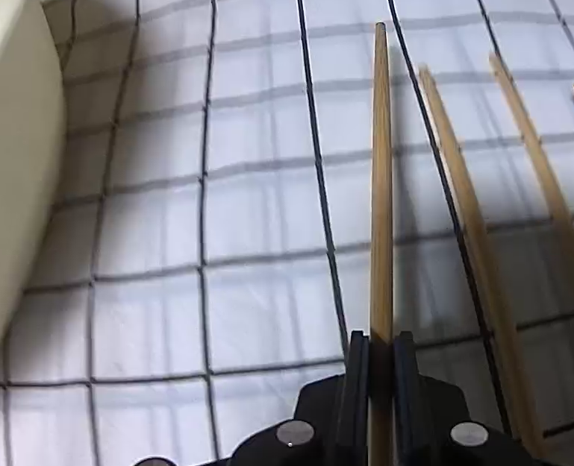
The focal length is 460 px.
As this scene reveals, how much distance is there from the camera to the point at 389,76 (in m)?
0.189

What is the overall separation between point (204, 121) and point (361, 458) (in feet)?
0.526

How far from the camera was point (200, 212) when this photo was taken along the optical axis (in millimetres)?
176

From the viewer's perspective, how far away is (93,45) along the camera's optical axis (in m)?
0.236

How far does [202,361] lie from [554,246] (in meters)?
0.135

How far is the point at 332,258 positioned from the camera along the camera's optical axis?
0.161m

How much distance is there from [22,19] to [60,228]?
8.9 centimetres

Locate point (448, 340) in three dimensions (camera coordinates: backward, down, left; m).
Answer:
(-0.142, 0.036, -0.053)

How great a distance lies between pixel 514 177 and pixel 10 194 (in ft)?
0.629

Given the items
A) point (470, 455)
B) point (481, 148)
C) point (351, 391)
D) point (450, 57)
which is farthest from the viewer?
point (450, 57)

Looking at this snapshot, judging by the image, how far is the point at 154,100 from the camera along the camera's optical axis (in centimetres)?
20.7

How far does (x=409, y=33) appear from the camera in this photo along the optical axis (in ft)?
0.676

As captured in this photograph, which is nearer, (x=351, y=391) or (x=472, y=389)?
(x=351, y=391)

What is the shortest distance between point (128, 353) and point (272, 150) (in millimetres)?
96

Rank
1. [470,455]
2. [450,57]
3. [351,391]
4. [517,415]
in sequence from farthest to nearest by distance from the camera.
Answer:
[450,57]
[517,415]
[351,391]
[470,455]

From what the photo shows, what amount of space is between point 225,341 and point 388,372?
0.199ft

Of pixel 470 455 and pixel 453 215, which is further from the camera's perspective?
pixel 453 215

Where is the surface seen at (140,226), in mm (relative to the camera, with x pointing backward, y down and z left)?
(-177, -3, 59)

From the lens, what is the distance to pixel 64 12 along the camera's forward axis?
9.60 inches

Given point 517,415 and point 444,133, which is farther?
point 444,133

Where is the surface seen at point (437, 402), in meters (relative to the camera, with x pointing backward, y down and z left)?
(-0.088, 0.036, -0.030)

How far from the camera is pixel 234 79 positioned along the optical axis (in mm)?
206

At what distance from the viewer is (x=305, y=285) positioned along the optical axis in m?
0.158
